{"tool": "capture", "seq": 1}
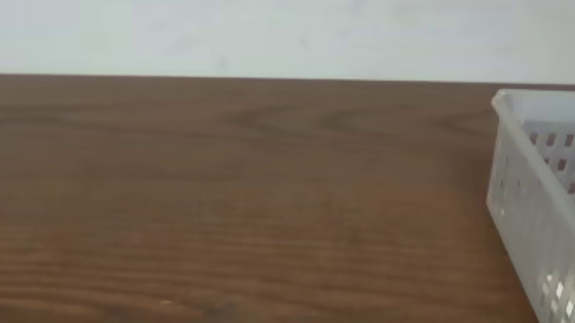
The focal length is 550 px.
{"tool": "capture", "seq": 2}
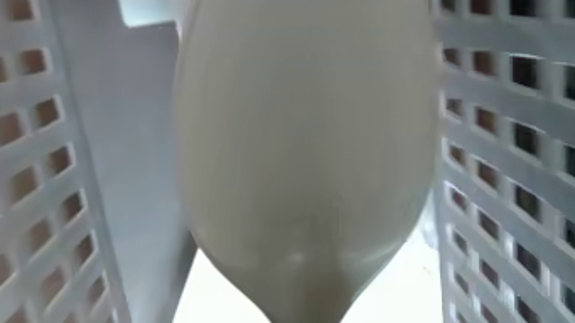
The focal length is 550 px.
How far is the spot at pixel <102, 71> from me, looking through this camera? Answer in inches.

6.2 in.

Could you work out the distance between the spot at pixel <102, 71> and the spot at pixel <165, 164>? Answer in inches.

1.3 in.

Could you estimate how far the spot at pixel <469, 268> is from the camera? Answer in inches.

6.0 in.

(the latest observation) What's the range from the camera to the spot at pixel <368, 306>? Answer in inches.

7.1 in.

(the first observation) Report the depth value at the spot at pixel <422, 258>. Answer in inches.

14.4 in.

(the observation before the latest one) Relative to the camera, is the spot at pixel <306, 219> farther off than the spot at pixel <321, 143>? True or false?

False.

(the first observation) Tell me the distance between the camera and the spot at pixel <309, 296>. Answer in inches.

13.1 in.

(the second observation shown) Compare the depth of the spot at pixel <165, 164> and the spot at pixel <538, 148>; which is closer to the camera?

The spot at pixel <538, 148>.

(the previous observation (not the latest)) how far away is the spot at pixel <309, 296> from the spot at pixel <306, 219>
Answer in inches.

3.1 in.

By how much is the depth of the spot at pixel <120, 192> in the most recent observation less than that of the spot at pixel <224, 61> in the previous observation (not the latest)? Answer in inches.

17.1 in.

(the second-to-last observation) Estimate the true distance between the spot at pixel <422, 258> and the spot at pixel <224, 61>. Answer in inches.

13.1 in.

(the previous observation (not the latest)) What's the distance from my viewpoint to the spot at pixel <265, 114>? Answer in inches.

21.2 in.

